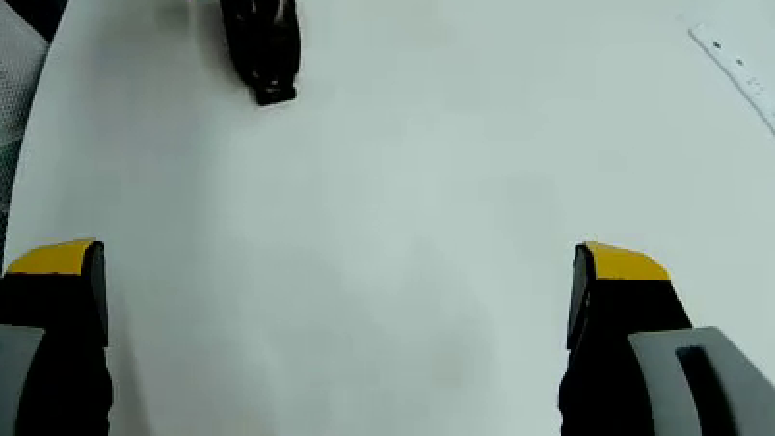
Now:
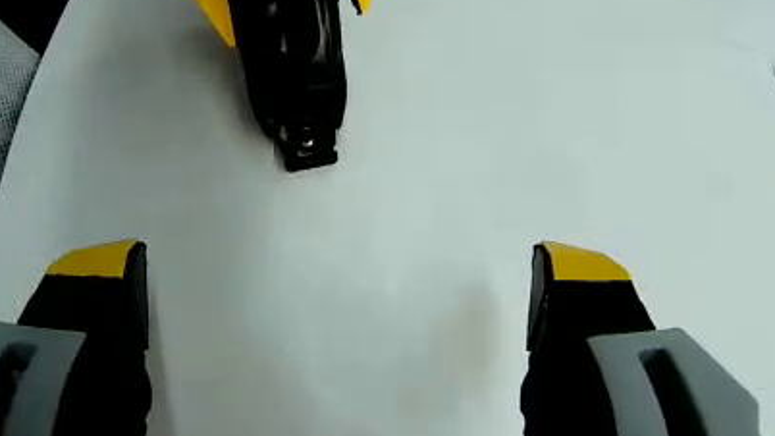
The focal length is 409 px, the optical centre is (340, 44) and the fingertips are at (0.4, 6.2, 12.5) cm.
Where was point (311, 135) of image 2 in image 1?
[276, 77]
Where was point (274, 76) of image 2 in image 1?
[247, 32]
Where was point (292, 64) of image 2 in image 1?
[259, 23]
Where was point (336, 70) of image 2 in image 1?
[295, 27]
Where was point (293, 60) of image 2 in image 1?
[261, 19]
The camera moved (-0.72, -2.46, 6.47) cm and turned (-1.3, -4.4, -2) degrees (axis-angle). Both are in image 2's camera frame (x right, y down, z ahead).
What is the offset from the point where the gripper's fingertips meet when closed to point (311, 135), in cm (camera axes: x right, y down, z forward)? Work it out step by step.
In image 1: (276, 77)
Lens distortion: small
Corrected for the turn = (276, 77) rotated by (1.3, 4.4, 2) degrees = (307, 66)
Parallax in y = 66 - 135 = -69 px
Pixels from centre = 66 - 44 = 22 px
Depth = (focal length × move down - pixels from centre × move ahead) / parallax = (409 × (-2.46) - 22 × 6.47) / (-69) = (-1006.14 - 142.34) / (-69) = -1148.48 / (-69) = 16.6 cm
Right of the camera = (x - centre x) × depth / focal length = (311 - 340) × 16.6 / 409 = -1.2 cm
Down from the camera = (y - centre y) × depth / focal length = (135 - 44) × 16.6 / 409 = 3.7 cm
From the fingertips = (right, down, depth) - fingertips = (-1.2, 3.7, 16.6) - (0.4, 6.2, 12.5) = (-1.6, -2.5, 4.1) cm
Would the fingertips close on that exact spot? no
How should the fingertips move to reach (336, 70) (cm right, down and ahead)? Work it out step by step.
In image 1: (295, 27)
Lens distortion: small
Corrected for the turn = (295, 27) rotated by (1.3, 4.4, 2) degrees = (327, 17)
Parallax in y = 17 - 70 = -53 px
Pixels from centre = 17 - 44 = -27 px
Depth = (focal length × move down - pixels from centre × move ahead) / parallax = (409 × (-2.46) - (-27) × 6.47) / (-53) = (-1006.14 - (-174.69)) / (-53) = -831.45 / (-53) = 15.7 cm
Right of the camera = (x - centre x) × depth / focal length = (336 - 340) × 15.7 / 409 = -0.2 cm
Down from the camera = (y - centre y) × depth / focal length = (70 - 44) × 15.7 / 409 = 1.0 cm
From the fingertips = (right, down, depth) - fingertips = (-0.2, 1.0, 15.7) - (0.4, 6.2, 12.5) = (-0.6, -5.2, 3.2) cm
Would the fingertips close on that exact spot? no
